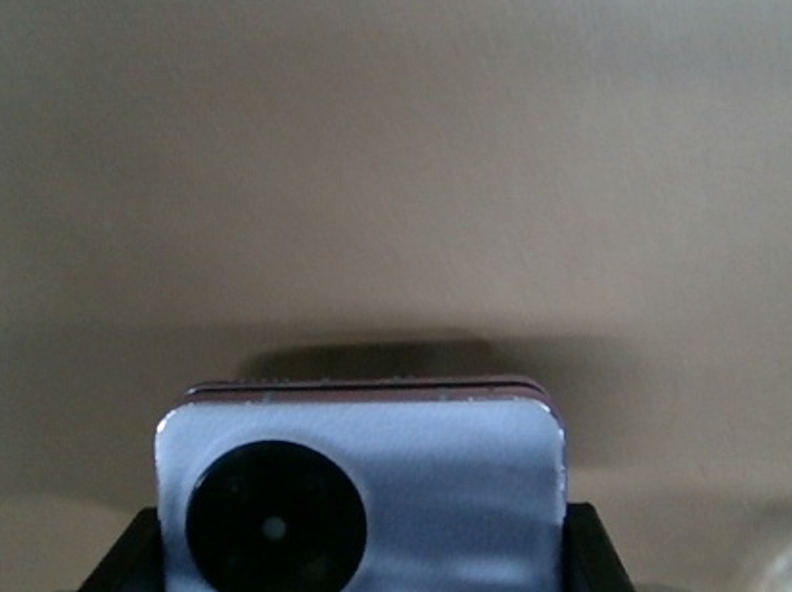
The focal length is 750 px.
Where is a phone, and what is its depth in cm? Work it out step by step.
Location: (363, 529)
Edges: (165, 550), (560, 543)
Span in pixels = sqrt((560 - 165)^2 + (550 - 543)^2) = 395 px
True span ≈ 7.3 cm
Distance from the camera = focal length * true span / span in pixels = 750 * 7.3 / 395 = 13.9 cm
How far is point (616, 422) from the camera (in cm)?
16.8
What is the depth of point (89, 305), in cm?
14.8
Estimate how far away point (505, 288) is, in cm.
15.1
